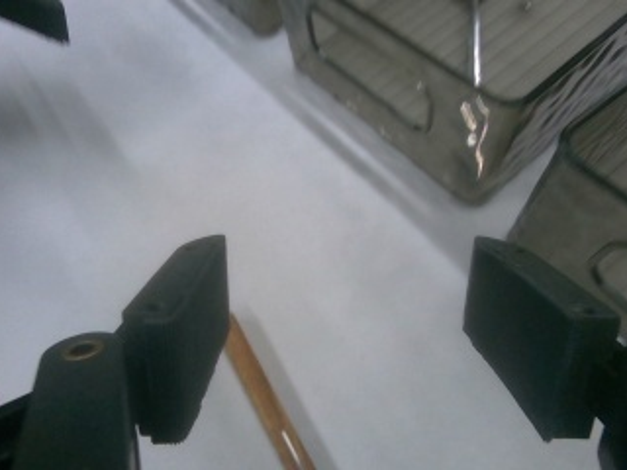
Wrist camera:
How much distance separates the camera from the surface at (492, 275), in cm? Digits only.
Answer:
8.7
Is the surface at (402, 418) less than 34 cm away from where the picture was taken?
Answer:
Yes
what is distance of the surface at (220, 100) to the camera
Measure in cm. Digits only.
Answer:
27.1
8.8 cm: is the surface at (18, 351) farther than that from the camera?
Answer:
Yes
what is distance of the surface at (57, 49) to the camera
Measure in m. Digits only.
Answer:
0.315
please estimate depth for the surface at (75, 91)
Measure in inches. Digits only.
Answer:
11.5
